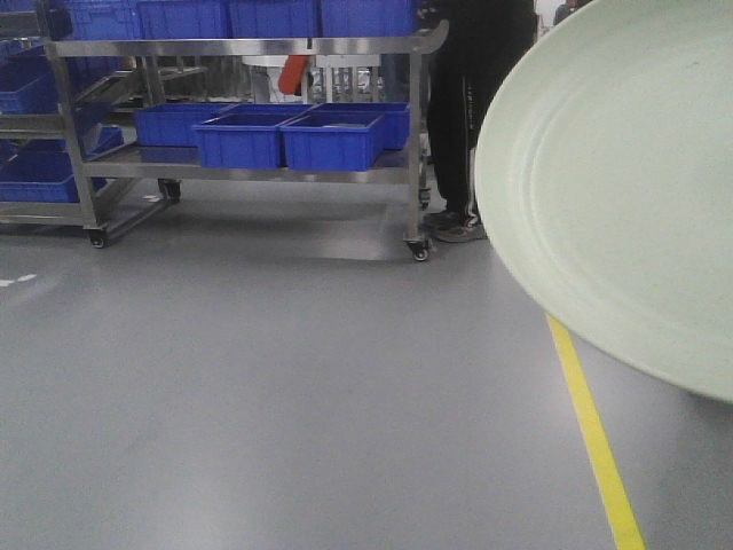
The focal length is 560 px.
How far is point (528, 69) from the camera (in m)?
0.289
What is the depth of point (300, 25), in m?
2.143
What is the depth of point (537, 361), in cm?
167.3
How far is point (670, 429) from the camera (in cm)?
140.0
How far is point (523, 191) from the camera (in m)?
0.272
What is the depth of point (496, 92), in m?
0.280
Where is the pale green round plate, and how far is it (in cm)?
(605, 158), 26.9 cm
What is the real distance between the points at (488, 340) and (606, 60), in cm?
154.1
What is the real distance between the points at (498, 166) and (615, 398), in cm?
141.0
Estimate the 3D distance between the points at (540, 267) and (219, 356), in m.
1.640
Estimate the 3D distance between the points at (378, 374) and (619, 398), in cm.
65.6
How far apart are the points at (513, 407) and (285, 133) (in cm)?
135.6
